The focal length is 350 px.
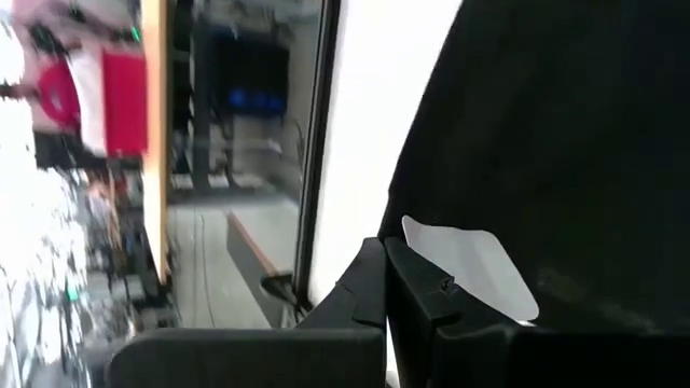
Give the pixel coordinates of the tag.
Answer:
[471, 267]

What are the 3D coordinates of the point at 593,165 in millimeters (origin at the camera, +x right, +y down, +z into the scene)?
(148, -19, 209)

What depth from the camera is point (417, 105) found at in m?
0.325

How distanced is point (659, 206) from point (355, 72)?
0.303 meters

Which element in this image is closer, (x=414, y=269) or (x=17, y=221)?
(x=414, y=269)

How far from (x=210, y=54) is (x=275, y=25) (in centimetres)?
52.2

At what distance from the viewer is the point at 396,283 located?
0.267 ft

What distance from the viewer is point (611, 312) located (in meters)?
0.205

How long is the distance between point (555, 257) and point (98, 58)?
6.871 ft

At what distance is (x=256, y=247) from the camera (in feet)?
9.003

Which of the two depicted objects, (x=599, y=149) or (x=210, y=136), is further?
(x=210, y=136)

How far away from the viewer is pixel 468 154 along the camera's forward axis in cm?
26.6

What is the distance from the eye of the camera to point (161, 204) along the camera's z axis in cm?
178.0

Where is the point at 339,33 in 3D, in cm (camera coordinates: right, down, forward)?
(-1.1, -19.6, 41.8)

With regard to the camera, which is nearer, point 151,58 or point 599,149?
point 599,149

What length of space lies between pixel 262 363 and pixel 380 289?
0.039 metres

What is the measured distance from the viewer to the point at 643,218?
0.193 m

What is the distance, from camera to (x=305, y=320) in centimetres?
6.2
